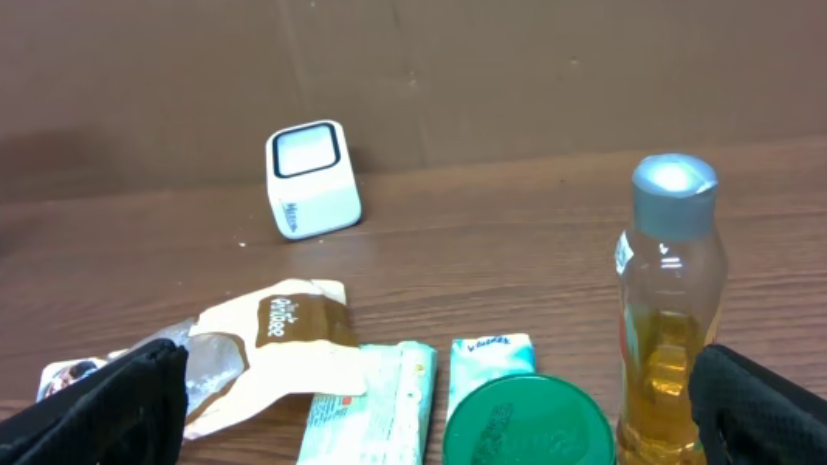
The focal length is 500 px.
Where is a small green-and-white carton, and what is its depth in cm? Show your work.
Position in the image: (493, 357)
Edge pixels: (449, 381), (528, 338)
Apparent size = √((528 − 449)² + (381 − 338)²) = 90 px
True size ≈ 5.5 cm
Distance from the camera = focal length × true size / apparent size = 500 × 5.5 / 90 = 30.6 cm
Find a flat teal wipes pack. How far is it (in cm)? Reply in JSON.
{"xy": [366, 403], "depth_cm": 28.8}
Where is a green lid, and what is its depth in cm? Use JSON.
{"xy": [524, 419], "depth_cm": 19.7}
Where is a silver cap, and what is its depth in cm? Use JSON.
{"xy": [676, 200], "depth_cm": 18.9}
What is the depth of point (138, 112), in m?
0.705
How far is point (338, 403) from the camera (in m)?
0.292
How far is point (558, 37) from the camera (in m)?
0.553
